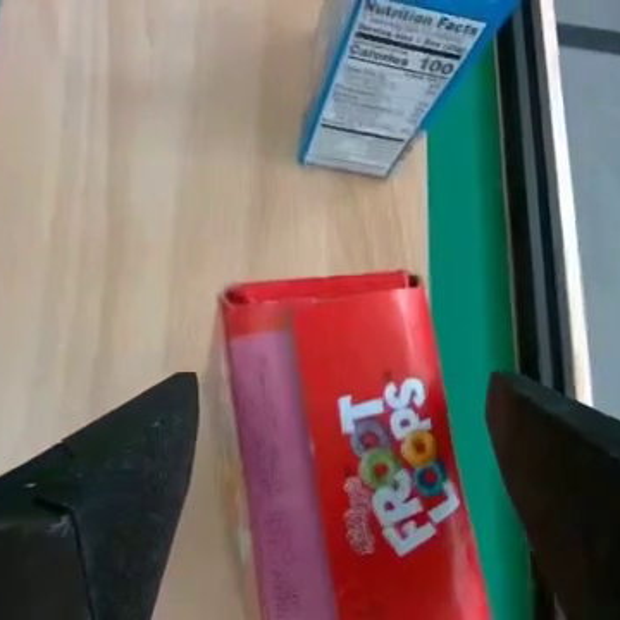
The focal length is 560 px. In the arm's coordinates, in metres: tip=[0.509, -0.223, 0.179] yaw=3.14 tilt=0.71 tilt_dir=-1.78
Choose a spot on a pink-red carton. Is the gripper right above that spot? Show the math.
Pink-red carton: at (333, 433)
Where the gripper would land: (357, 402)
Offset right in the image ≈ -0.006 m
Offset up in the image ≈ -0.007 m
Image right, in the arm's axes = (cos(yaw), sin(yaw)) = (cos(3.14), sin(3.14)) = (-1.000, 0.002)
Image up, in the arm's axes = (-sin(yaw), cos(yaw)) = (-0.002, -1.000)
Move = offset right × image right + offset up × image up = -0.006 × (-1.000, 0.002) + (-0.007) × (-0.002, -1.000) = (0.006, 0.007) m
New position = tip + move = (0.509, -0.223) + (0.006, 0.007) = (0.515, -0.216) m
Length of the move = √(0.006² + 0.007²) = 0.009 m
Lined up (within 0.02 m)? 0.009 < 0.02, so yes
